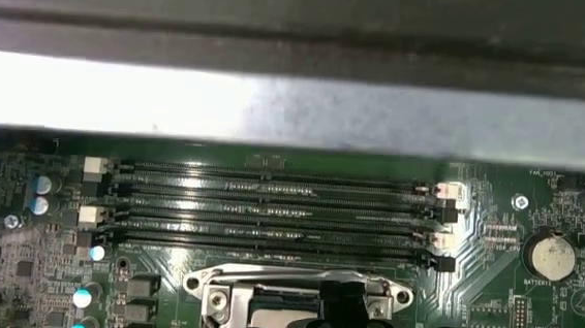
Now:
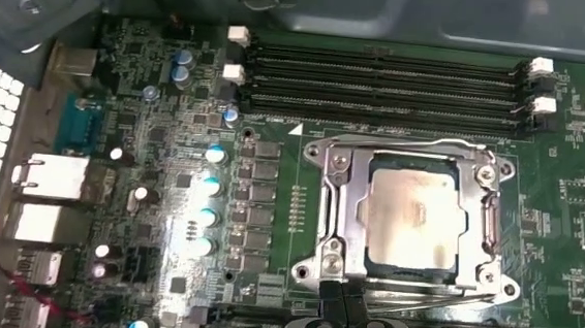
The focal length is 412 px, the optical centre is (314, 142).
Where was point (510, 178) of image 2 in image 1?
[406, 307]
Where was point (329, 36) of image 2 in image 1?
[211, 145]
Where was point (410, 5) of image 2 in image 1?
hidden
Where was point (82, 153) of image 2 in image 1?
out of view
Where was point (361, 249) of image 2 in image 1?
out of view
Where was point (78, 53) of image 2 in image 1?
out of view
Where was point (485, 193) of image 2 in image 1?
out of view
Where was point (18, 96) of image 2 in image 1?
out of view
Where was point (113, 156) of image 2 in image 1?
out of view
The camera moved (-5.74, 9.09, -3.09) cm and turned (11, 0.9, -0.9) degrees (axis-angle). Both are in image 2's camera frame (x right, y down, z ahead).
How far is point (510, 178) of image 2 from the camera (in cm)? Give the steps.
Same point in image 1: (406, 307)
Lens distortion: small
Without the rotation = (406, 307) rotated by (-11, -0.9, 0.9) degrees = (405, 409)
Shift in y = 409 − 178 = 231 px
Pixels from centre = 409 − 142 = 267 px
Depth = (focal length × move down − pixels from centre × move ahead) ÷ shift = (412 × 9.09 − 267 × (-3.09)) ÷ 231 = (3745.08 − (-825.03)) ÷ 231 = 4570.11 ÷ 231 = 19.8 cm
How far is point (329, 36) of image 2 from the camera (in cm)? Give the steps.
Same point in image 1: (211, 145)
Lens distortion: small
Without the rotation = (211, 145) rotated by (-11, -0.9, 0.9) degrees = (201, 224)
Shift in y = 224 − 36 = 188 px
Pixels from centre = 224 − 142 = 82 px
Depth = (focal length × move down − pixels from centre × move ahead) ÷ shift = (412 × 9.09 − 82 × (-3.09)) ÷ 188 = (3745.08 − (-253.38)) ÷ 188 = 3998.46 ÷ 188 = 21.3 cm
